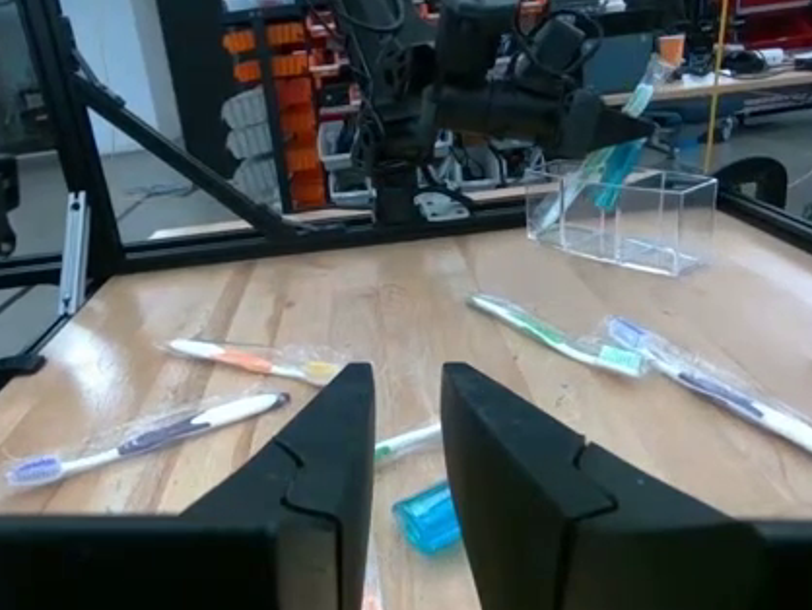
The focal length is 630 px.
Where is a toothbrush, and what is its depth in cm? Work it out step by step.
Position in the image: (41, 471)
Opposite edges: (9, 479), (287, 400)
Span in pixels = √((287 - 9)² + (479 - 400)²) = 289 px
Physical span ≈ 18.3 cm
Depth = focal length × physical span / span in pixels = 630 × 18.3 / 289 = 39.9 cm
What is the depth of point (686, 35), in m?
2.486
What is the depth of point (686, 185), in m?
0.555
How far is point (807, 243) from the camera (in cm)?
58.1
